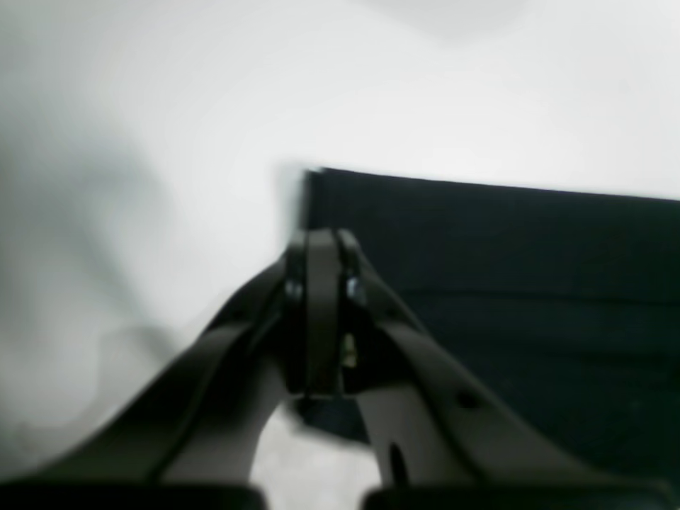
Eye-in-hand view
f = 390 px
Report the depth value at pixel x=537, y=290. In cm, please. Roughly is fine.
22 cm
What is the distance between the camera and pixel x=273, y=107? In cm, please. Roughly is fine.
22 cm
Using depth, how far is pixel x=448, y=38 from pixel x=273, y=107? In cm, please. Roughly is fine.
10 cm
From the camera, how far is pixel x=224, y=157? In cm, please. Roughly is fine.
22 cm
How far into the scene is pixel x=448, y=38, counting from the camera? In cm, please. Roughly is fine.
22 cm
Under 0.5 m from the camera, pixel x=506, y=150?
Yes
